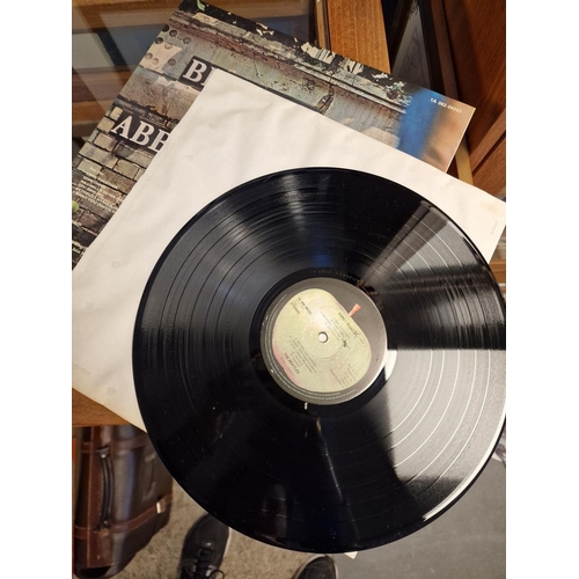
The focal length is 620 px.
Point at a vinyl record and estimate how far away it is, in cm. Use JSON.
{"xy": [321, 359], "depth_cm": 50.4}
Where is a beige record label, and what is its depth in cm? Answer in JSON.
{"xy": [323, 341], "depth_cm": 50.7}
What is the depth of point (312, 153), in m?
0.51
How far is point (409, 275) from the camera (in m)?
0.48
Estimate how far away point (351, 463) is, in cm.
46.1
